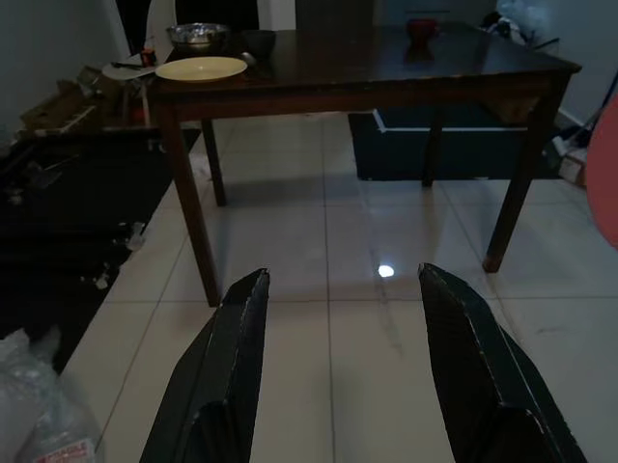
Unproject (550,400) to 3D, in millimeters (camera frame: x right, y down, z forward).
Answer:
(41, 29, 67)

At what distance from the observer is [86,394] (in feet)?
3.199

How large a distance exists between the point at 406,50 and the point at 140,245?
3.576ft

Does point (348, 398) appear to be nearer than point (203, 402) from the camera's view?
No

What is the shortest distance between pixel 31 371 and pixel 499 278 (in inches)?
52.70

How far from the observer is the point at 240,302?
9.2 cm

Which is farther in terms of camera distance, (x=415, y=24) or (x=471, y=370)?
(x=415, y=24)

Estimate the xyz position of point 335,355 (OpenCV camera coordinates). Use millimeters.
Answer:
(61, 332, 1050)

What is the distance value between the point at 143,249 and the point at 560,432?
4.925 feet

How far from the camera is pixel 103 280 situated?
122.9 cm

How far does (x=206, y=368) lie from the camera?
0.234 feet

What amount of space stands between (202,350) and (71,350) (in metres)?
1.220

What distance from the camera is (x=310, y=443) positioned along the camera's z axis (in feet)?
2.861

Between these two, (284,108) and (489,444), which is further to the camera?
(284,108)

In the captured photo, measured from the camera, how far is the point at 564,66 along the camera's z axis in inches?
35.48

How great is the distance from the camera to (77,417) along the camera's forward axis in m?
0.914

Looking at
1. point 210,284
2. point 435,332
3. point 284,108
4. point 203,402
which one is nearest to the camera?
point 203,402

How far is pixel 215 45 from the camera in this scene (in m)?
0.999

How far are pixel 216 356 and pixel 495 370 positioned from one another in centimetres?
5.2

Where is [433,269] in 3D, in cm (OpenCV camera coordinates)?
(3.3, 1.0, 10.7)

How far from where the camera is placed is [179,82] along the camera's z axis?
0.854 m

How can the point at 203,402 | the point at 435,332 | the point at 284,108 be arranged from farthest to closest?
the point at 284,108
the point at 435,332
the point at 203,402
